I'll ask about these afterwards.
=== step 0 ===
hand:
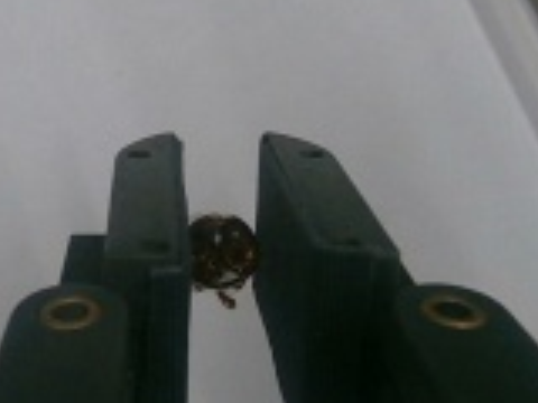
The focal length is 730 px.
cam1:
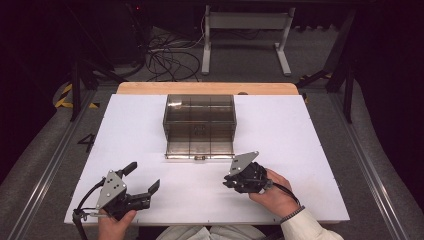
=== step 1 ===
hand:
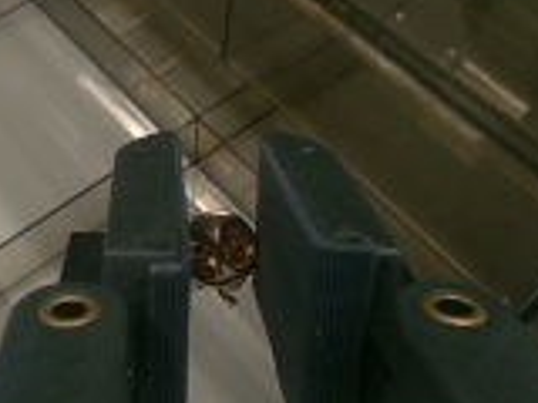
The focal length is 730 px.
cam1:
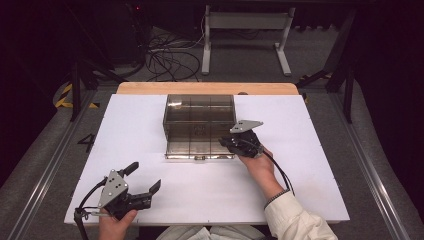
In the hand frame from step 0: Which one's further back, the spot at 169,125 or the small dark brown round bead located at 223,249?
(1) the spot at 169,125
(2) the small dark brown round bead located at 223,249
(1)
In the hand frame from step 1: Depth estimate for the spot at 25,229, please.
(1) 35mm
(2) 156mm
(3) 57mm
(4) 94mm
(2)
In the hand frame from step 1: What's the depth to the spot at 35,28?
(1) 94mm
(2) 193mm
(2)
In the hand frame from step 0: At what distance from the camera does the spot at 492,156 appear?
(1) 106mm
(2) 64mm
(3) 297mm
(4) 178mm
(4)
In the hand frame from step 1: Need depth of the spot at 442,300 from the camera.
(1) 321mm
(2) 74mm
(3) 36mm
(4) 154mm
(2)
